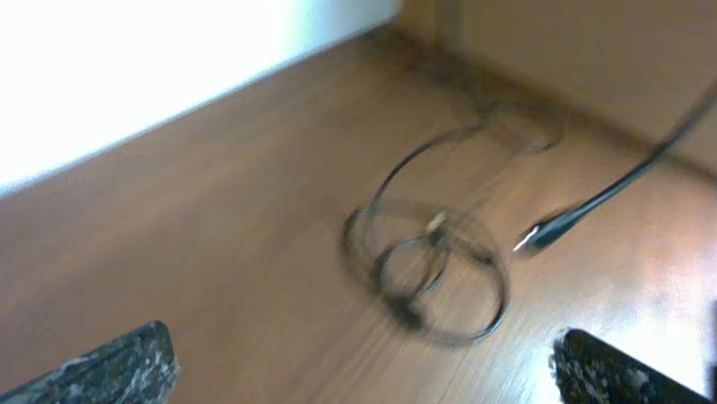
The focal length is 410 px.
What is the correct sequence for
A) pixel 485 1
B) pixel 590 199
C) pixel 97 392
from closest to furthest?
1. pixel 97 392
2. pixel 590 199
3. pixel 485 1

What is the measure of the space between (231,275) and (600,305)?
421mm

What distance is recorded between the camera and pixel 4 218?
412 millimetres

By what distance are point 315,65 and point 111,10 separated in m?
0.34

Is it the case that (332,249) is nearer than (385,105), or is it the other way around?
(332,249)

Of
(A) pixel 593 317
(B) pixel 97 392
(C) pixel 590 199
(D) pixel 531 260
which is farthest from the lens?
(C) pixel 590 199

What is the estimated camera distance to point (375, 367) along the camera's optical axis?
0.37 m

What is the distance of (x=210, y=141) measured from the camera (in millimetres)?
540

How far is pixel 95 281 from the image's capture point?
383mm

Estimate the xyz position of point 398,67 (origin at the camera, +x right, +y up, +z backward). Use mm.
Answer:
(77, 256, -769)

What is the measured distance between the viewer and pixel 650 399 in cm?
6.5

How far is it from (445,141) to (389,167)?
0.404ft

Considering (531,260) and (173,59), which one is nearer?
(531,260)

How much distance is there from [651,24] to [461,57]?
33.8cm

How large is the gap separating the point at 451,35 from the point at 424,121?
36.6cm

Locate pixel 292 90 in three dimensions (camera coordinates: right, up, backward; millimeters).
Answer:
(-105, 179, -654)

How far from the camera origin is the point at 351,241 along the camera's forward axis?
18.31 inches

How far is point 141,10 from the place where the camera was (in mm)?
470

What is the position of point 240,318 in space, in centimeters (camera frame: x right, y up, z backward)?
(-11.0, -11.0, -38.1)

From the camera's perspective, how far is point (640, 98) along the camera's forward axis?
0.74 meters

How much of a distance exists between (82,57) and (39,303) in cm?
26.0

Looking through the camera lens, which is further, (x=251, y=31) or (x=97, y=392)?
(x=251, y=31)

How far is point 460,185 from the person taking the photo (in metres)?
0.56
